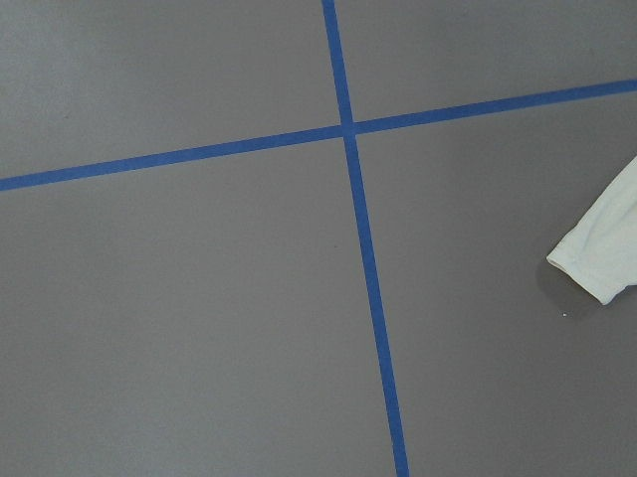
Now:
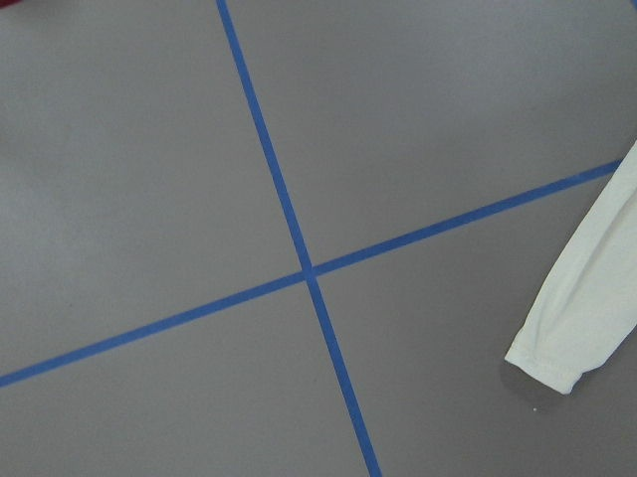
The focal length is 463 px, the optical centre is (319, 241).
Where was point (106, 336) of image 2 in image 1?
[107, 159]
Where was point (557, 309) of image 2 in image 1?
[615, 216]
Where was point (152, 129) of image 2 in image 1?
out of view
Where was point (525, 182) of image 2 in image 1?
[613, 70]
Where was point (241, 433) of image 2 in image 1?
[246, 288]
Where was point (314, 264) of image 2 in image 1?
[355, 120]
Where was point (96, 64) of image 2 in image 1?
out of view
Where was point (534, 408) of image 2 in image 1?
[564, 315]
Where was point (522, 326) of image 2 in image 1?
[573, 228]
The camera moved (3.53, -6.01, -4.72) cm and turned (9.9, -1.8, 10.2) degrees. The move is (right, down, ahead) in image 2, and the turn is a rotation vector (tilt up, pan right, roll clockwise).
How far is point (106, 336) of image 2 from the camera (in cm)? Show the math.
In image 1: (107, 159)
Lens distortion: small
With the camera's turn undone = (107, 159) rotated by (-9.9, 1.8, -10.2) degrees = (122, 277)
Parallax in y = 277 − 336 = -59 px
Pixels from centre = 277 − 241 = 36 px
Depth = (focal length × move down − pixels from centre × move ahead) / parallax = (463 × (-6.01) − 36 × (-4.72)) / (-59) = (-2782.63 − (-169.92)) / (-59) = -2612.71 / (-59) = 44.3 cm
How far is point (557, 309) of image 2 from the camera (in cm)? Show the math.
In image 1: (615, 216)
Lens distortion: small
With the camera's turn undone = (615, 216) rotated by (-9.9, 1.8, -10.2) degrees = (632, 242)
Parallax in x = 632 − 557 = 75 px
Pixels from centre = 632 − 319 = 313 px
Depth = (focal length × move right − pixels from centre × move ahead) / parallax = (463 × 3.53 − 313 × (-4.72)) / 75 = (1634.39 − (-1477.36)) / 75 = 3111.75 / 75 = 41.5 cm
